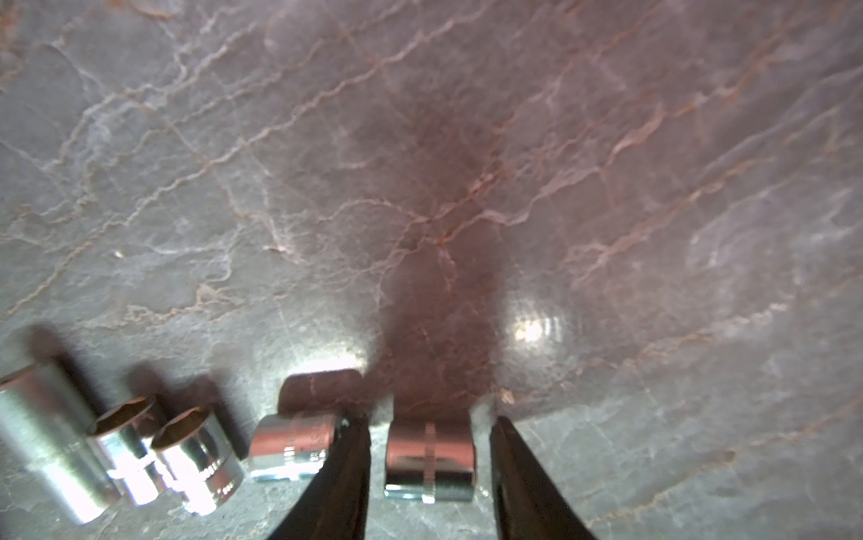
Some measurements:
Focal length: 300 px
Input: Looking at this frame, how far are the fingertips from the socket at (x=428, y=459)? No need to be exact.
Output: 1 centimetre.
